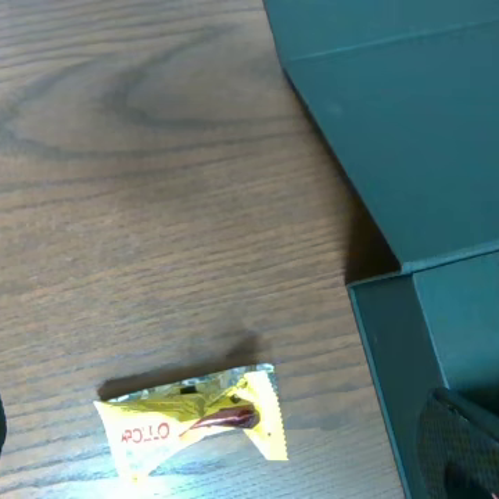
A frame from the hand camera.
Q1. Once the picture is given a quarter turn to the right, is the yellow packet at pixel (x=165, y=416) positioned higher or lower than the lid at pixel (x=485, y=129)?
A1. higher

Q2. If a level laser beam moves downward across the image from its top, which of the yellow packet at pixel (x=165, y=416) or the lid at pixel (x=485, y=129) does it cross first?
A2. the lid

Q3. If a laser pointer held at the lid at pixel (x=485, y=129) put its dot on the yellow packet at pixel (x=165, y=416), in which direction across the image was it shining, left or right?
A3. left

Q4. Would the yellow packet at pixel (x=165, y=416) have a smaller row number than the lid at pixel (x=485, y=129) in an image array where row 0 is the top?
A4. no

